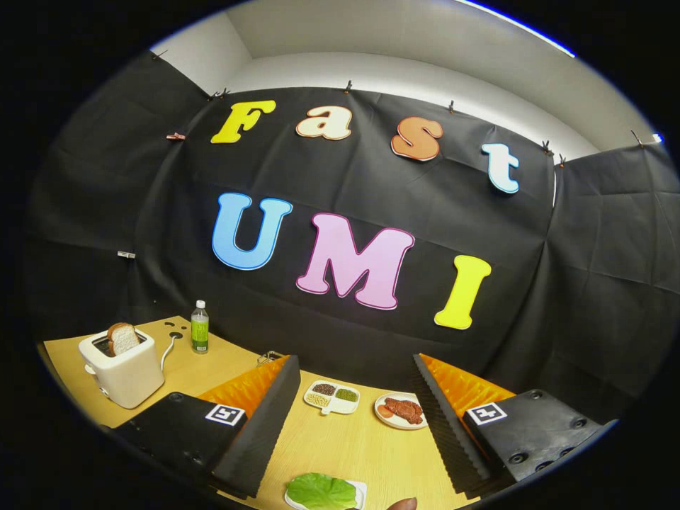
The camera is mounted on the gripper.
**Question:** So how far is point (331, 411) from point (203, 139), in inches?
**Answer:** Approx. 55.4 inches.

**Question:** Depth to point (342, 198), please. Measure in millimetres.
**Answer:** Approx. 785 millimetres.

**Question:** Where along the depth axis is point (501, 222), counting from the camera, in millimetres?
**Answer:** Approx. 711 millimetres.

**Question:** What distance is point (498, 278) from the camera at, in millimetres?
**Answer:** Approx. 704 millimetres.

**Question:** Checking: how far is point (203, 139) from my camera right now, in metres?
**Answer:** Approx. 0.895 metres.

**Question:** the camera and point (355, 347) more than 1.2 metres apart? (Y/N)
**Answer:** N.

